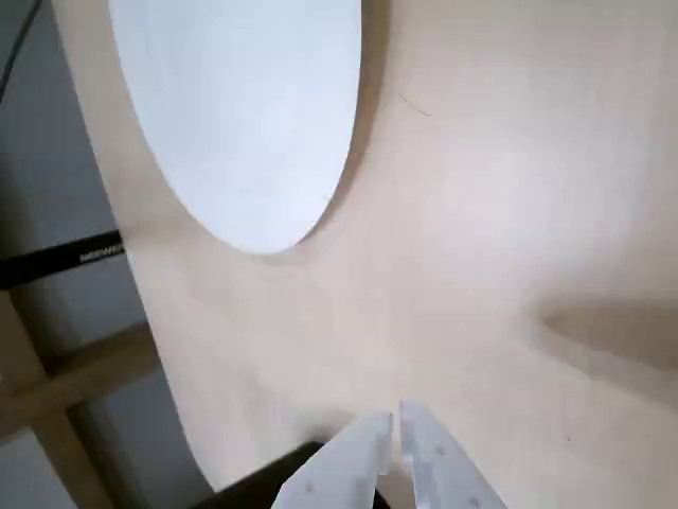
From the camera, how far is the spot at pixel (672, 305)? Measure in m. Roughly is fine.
0.09 m
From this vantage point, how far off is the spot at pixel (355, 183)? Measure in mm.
143 mm
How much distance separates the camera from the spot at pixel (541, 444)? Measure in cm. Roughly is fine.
13 cm
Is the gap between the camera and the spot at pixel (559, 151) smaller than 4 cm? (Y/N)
N
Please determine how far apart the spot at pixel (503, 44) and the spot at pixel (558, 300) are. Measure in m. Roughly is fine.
0.07 m
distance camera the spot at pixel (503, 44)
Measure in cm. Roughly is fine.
10 cm
